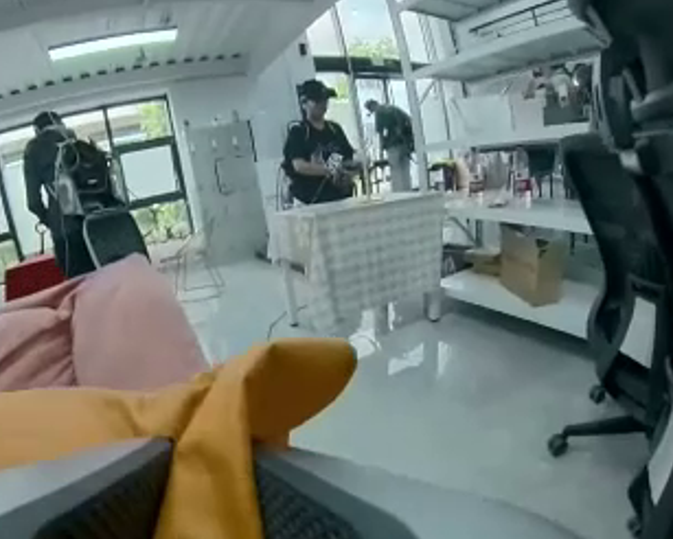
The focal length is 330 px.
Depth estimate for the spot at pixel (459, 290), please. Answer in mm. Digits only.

2120

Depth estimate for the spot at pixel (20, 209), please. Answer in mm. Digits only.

3031

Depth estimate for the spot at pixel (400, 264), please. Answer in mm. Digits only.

1870

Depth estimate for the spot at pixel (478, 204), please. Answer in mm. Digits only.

1978

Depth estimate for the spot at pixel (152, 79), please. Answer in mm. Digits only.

3654

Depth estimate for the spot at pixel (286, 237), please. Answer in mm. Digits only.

1893

